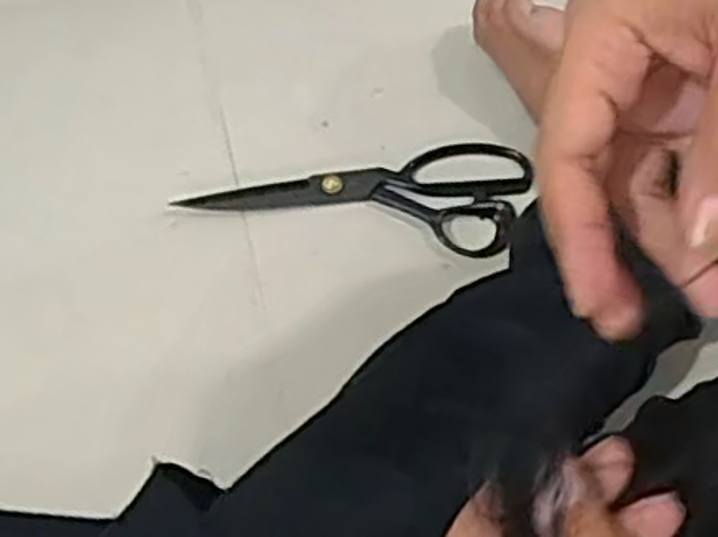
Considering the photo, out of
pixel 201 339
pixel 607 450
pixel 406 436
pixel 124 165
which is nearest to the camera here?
pixel 607 450

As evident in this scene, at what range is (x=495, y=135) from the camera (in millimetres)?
652

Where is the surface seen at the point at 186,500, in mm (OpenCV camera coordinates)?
(-78, 104, 481)

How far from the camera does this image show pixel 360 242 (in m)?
0.63

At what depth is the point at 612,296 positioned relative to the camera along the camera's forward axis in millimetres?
308

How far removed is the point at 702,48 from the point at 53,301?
0.47 meters

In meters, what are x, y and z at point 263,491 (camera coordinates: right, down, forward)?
(-0.041, 0.097, 0.460)

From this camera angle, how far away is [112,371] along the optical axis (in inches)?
24.23

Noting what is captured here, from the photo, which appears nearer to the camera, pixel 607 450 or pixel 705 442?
pixel 607 450

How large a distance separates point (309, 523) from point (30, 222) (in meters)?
0.33

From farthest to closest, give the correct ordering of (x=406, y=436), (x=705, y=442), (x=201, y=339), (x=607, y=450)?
1. (x=201, y=339)
2. (x=406, y=436)
3. (x=705, y=442)
4. (x=607, y=450)

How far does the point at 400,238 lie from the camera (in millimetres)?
633

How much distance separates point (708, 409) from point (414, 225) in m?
0.25

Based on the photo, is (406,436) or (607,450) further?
(406,436)

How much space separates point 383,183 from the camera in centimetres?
64.4

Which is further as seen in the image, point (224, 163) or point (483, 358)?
point (224, 163)

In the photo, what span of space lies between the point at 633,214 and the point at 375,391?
192 mm

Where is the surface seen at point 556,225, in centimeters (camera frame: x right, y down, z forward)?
(6.0, -1.3, 30.1)

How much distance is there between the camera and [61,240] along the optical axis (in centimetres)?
65.8

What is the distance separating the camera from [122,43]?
2.376ft

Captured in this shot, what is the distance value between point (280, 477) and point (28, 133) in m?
0.36

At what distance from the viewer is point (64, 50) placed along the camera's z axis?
0.73 m

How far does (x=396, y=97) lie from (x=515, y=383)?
0.27m
